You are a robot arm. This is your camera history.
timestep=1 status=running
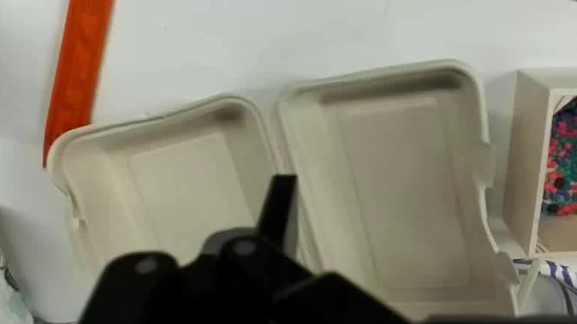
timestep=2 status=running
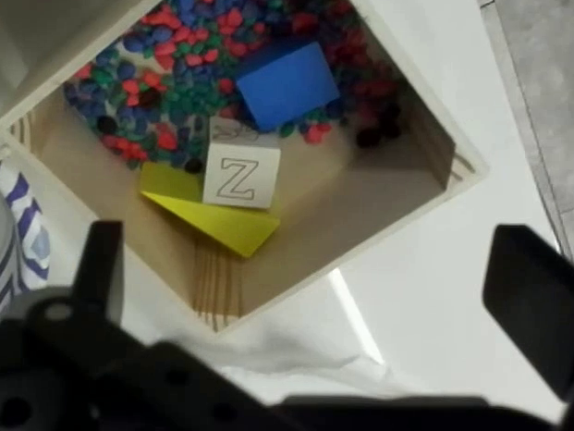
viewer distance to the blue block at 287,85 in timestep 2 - 27.8 cm
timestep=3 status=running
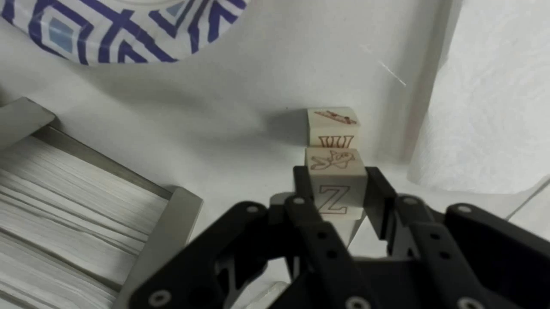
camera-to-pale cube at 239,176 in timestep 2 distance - 28.7 cm
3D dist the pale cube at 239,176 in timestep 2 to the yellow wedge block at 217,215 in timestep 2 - 2.3 cm
